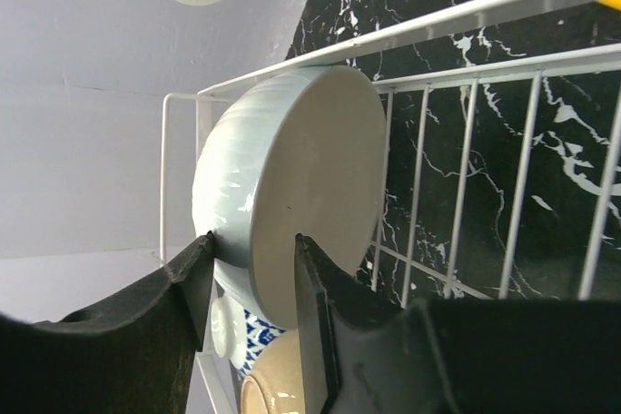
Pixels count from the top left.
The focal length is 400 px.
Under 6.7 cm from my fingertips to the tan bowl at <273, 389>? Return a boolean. False
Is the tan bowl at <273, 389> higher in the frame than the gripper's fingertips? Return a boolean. False
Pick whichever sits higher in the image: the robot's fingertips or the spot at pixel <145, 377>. The robot's fingertips
